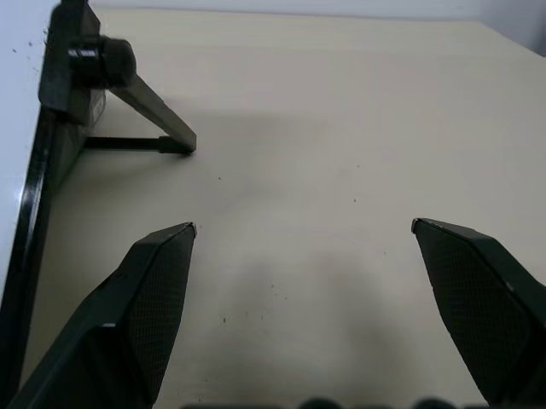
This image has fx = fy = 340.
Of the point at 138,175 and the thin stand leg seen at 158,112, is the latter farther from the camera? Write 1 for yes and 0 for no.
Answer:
0
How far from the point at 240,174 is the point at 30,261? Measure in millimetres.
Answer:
About 126 millimetres
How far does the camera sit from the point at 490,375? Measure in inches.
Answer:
About 2.7 inches
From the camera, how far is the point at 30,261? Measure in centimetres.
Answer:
About 8.1 centimetres
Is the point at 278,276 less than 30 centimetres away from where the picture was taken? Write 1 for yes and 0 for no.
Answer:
1
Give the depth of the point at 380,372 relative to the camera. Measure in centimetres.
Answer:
About 11.4 centimetres
